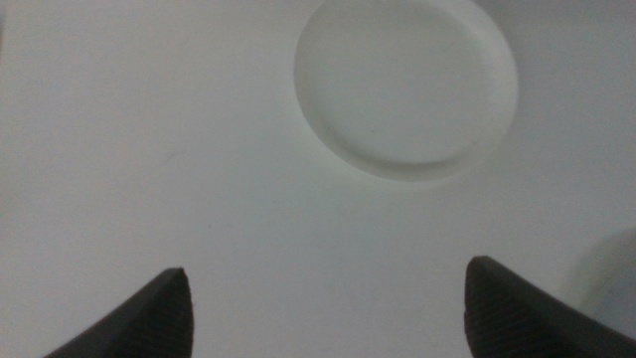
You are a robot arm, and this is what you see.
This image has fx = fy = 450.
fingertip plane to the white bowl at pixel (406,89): 275 mm.
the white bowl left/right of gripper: Right.
